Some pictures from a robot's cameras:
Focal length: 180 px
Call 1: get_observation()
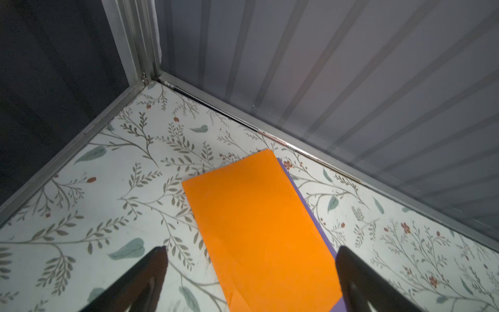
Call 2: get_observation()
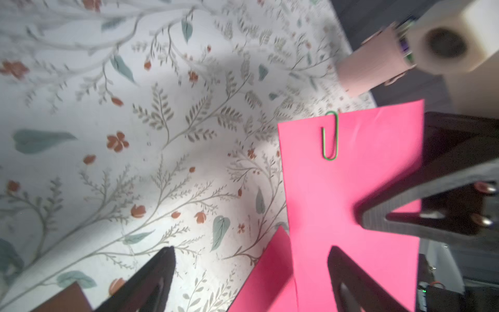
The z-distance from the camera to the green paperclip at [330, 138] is 11.0 centimetres.
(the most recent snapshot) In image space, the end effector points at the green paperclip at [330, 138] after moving up.
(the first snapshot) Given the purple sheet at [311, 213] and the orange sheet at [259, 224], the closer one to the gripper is the orange sheet.
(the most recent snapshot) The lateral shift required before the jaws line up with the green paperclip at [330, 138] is 5.1 centimetres right.
